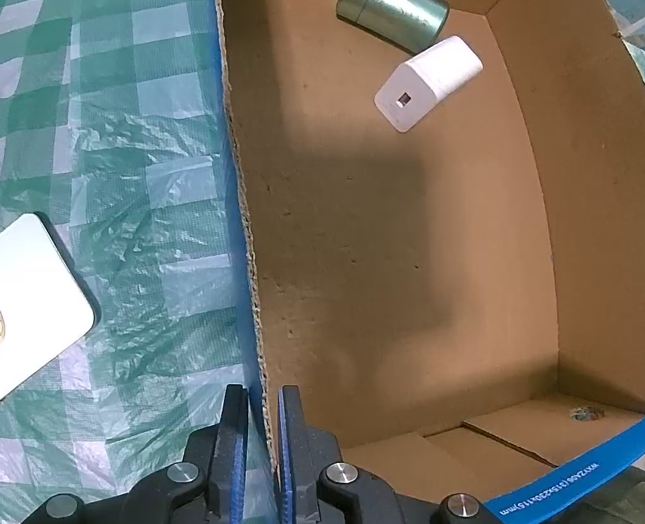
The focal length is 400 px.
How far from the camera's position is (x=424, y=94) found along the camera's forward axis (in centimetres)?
18.7

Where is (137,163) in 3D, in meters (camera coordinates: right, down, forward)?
(-0.097, -0.055, 0.190)

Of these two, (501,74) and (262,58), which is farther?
(501,74)

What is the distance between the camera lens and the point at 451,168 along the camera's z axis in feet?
0.772

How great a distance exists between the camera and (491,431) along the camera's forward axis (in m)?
0.200

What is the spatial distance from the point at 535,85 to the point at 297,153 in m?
0.188

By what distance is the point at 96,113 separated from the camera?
0.613ft

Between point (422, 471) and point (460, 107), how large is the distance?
22.2 centimetres

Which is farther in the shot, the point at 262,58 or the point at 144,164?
the point at 262,58

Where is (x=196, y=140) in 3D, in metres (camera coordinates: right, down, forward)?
(-0.066, -0.067, 0.199)

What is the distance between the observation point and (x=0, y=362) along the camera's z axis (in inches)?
6.09

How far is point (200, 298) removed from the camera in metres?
0.192

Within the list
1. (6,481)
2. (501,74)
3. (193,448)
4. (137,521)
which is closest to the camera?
(137,521)

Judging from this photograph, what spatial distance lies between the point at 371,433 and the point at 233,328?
0.320 ft

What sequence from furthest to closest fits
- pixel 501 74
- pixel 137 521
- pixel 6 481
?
pixel 501 74
pixel 6 481
pixel 137 521

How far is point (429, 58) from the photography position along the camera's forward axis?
7.26 inches

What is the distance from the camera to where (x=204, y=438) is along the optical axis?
0.089 m

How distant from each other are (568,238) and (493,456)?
153 millimetres

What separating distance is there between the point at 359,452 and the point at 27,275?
204 millimetres

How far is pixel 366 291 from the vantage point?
213 millimetres

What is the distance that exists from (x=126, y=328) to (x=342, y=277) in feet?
0.382

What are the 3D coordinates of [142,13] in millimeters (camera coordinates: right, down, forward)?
(-107, -164, 199)

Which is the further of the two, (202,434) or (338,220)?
(338,220)
